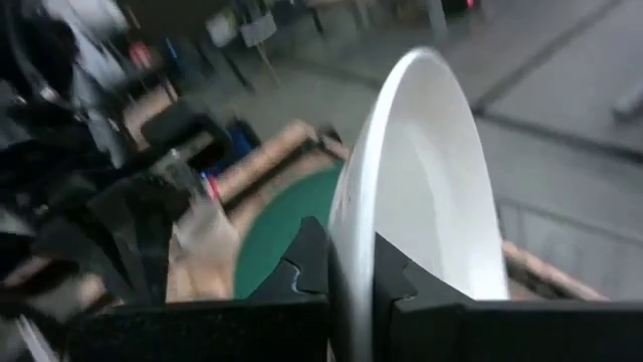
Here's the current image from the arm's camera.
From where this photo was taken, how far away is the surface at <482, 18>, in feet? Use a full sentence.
In this image, the depth of the surface at <482, 18> is roughly 9.6 feet.
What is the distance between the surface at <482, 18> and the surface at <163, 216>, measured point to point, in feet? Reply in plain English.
Straight-line distance, the surface at <482, 18> to the surface at <163, 216>: 11.3 feet.
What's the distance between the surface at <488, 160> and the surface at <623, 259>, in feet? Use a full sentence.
The actual distance between the surface at <488, 160> and the surface at <623, 259> is close to 2.3 feet.
